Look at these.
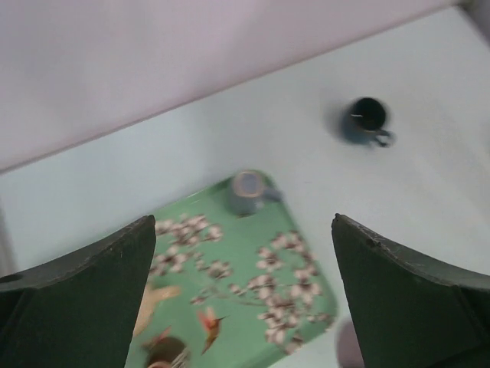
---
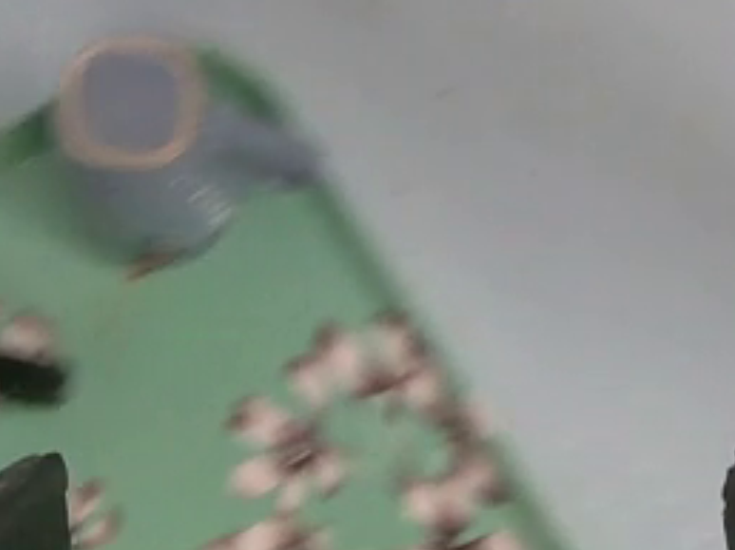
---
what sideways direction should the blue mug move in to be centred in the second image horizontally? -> right
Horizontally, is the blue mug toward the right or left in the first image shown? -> right
